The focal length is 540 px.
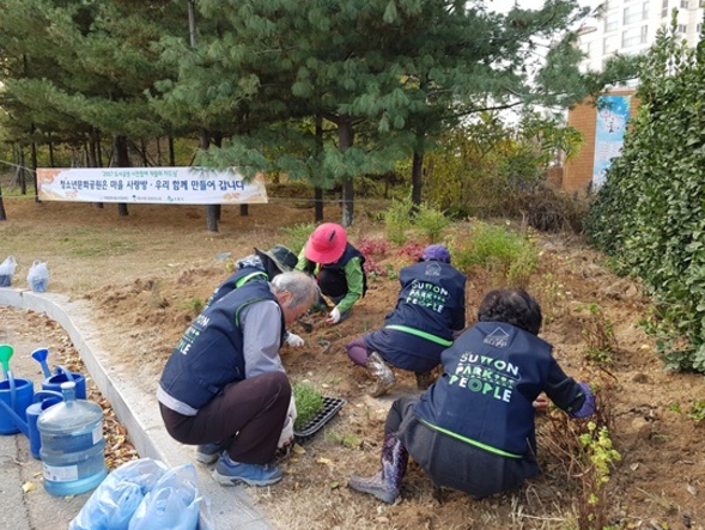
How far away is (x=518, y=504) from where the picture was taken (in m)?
2.23

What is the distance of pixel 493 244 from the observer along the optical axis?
4.88 meters

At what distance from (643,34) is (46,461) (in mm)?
73725

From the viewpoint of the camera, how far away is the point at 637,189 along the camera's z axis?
4949 millimetres

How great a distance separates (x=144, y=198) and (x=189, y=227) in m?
1.37

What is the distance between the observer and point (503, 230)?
207 inches

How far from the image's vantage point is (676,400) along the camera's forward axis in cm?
289

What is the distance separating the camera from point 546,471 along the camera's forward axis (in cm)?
242

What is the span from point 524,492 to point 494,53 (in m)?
8.61

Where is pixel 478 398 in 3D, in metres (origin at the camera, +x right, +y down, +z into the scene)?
(0.48, 0.51, 2.07)

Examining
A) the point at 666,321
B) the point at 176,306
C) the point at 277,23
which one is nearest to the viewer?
the point at 666,321

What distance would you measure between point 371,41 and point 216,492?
796 cm

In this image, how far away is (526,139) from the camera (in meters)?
10.9

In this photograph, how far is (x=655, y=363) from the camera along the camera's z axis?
347cm

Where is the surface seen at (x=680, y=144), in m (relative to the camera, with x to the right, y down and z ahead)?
(2.09, -0.77, 3.45)

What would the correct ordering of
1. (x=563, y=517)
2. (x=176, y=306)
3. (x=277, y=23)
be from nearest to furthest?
1. (x=563, y=517)
2. (x=176, y=306)
3. (x=277, y=23)

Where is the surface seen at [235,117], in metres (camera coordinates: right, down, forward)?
(-2.23, -2.80, 10.25)

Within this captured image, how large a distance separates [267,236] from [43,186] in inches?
249

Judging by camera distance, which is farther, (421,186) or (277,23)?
(421,186)

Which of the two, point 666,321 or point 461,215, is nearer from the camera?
point 666,321

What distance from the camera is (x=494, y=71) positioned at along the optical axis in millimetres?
8704

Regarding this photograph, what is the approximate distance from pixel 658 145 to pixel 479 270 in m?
1.79

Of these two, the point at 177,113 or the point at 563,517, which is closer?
the point at 563,517
